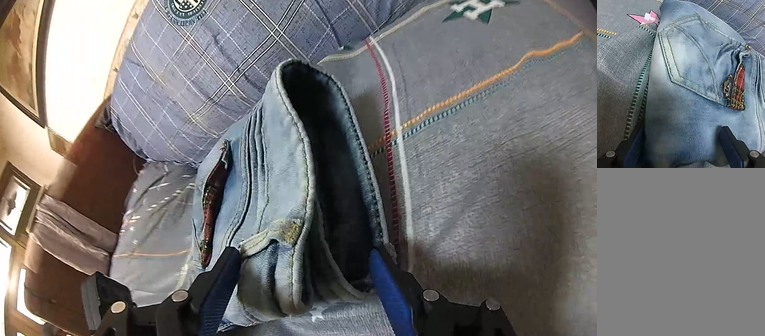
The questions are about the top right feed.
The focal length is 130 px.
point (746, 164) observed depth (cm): 6.2
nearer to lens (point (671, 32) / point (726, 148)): point (726, 148)
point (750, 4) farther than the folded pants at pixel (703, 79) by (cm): 25.2
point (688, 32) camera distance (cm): 13.5
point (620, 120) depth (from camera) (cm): 10.9
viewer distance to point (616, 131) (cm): 10.2
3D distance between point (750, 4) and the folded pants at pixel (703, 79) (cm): 45.9
